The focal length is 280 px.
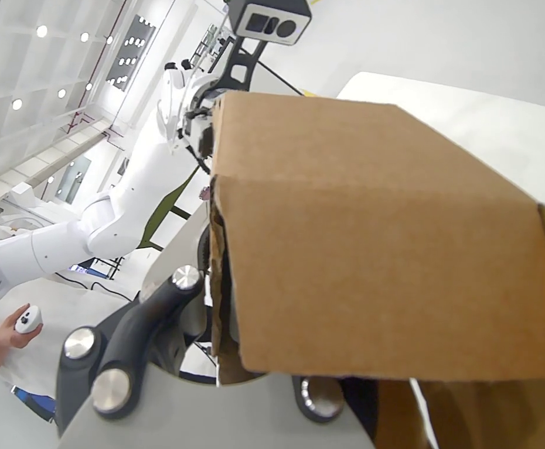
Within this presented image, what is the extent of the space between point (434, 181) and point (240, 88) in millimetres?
277

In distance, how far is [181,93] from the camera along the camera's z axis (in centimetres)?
31.2

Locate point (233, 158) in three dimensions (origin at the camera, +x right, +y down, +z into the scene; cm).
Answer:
(-0.9, -1.5, 6.2)

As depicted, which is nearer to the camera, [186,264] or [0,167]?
[186,264]

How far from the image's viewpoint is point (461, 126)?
32.6 centimetres

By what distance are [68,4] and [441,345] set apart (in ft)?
21.610

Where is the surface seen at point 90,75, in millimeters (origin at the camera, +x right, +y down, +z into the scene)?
(-4195, -3446, 5502)

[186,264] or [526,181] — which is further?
[526,181]

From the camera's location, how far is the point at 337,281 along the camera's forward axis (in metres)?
0.060

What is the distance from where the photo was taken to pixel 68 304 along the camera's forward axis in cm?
78.3

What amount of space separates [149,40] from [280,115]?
7.152 meters

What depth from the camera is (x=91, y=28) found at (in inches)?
186.74

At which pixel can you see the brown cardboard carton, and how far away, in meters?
[378, 253], 0.060 meters

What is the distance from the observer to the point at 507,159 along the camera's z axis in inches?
10.71

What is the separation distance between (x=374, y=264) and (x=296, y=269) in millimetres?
16

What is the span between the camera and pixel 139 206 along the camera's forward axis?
1.488 ft

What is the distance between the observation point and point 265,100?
105mm

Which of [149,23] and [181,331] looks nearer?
[181,331]
